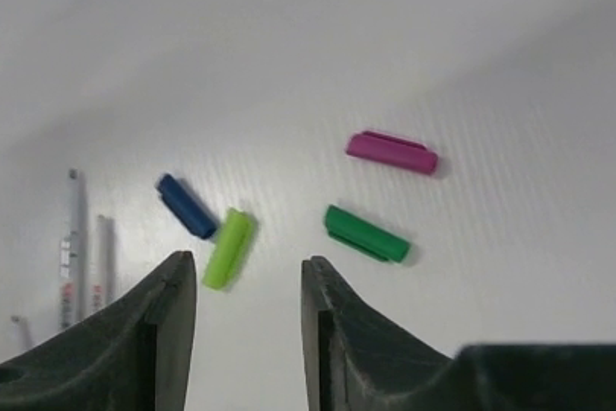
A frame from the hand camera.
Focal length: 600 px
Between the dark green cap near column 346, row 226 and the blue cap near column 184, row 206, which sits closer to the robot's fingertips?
the dark green cap
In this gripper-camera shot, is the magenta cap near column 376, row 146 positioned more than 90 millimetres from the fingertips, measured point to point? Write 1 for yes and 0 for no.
1
